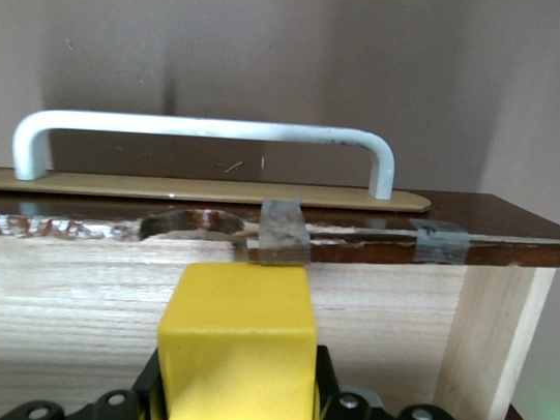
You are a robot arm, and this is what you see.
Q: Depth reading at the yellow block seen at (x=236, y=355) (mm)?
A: 129 mm.
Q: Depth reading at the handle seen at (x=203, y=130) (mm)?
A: 177 mm.
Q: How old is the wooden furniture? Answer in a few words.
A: Can't tell from the photo.
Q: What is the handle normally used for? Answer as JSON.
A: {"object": "handle", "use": "gripping to pull or lift something"}
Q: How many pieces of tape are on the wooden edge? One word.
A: Two
